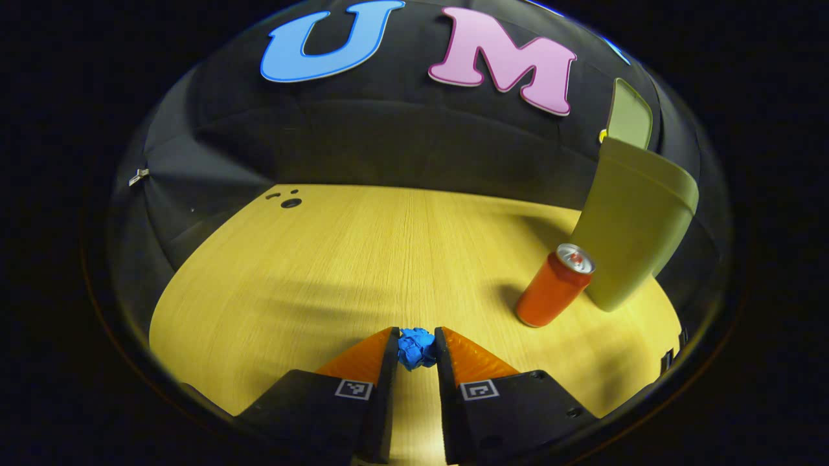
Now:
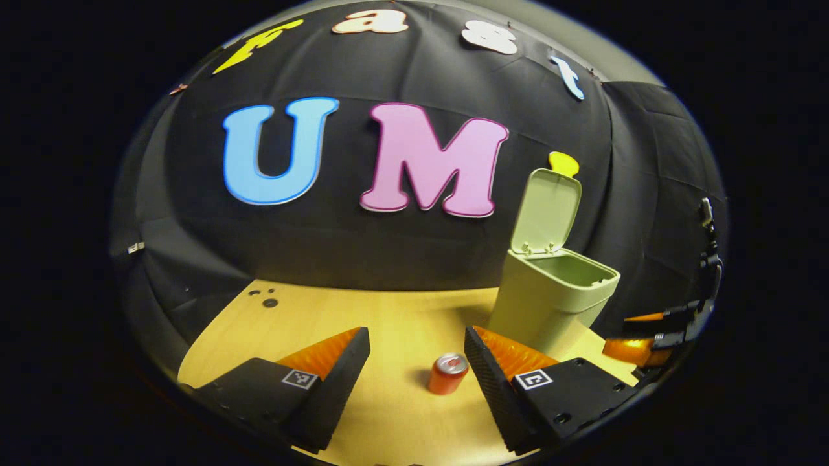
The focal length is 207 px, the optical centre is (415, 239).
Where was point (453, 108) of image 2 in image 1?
[522, 25]
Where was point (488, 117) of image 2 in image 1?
[556, 41]
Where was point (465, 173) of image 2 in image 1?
[541, 71]
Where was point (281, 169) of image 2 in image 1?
[334, 47]
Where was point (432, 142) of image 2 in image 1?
[508, 40]
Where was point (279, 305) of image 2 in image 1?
[302, 204]
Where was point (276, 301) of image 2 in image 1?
[299, 201]
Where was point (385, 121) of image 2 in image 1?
[457, 17]
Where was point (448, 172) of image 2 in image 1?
[525, 66]
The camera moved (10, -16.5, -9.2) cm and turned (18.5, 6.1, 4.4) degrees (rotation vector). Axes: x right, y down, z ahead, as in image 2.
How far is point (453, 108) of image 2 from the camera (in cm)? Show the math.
Match in image 1: (522, 25)
Lens distortion: too large to triangulate
Depth ≈ 42.7 cm
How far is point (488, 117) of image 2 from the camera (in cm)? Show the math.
Match in image 1: (556, 41)
Lens distortion: too large to triangulate
Depth ≈ 44.9 cm
